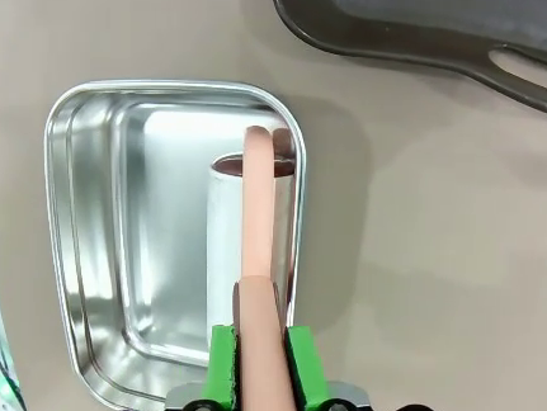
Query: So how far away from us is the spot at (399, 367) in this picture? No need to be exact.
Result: 26 centimeters
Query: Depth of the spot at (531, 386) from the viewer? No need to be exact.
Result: 24 centimeters
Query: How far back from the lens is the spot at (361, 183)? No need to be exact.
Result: 24 centimeters
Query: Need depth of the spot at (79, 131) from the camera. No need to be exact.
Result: 22 centimeters
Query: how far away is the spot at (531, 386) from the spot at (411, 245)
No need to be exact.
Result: 13 centimeters
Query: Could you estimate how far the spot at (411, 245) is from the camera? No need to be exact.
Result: 24 centimeters
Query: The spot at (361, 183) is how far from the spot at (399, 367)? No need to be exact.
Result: 12 centimeters
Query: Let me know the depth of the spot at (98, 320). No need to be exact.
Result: 26 centimeters
